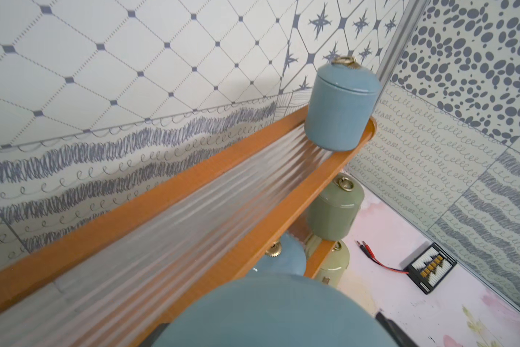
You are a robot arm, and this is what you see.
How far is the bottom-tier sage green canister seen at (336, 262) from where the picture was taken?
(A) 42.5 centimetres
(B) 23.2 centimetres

A

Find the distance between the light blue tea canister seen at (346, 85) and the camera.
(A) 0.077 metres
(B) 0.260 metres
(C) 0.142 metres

B

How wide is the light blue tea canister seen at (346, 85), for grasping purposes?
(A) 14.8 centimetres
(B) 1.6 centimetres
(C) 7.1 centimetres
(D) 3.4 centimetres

C

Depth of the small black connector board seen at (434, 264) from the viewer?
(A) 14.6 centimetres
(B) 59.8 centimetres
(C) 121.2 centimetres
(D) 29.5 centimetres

B

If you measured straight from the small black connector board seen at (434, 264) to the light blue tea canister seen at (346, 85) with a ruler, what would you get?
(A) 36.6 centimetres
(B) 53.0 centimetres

B

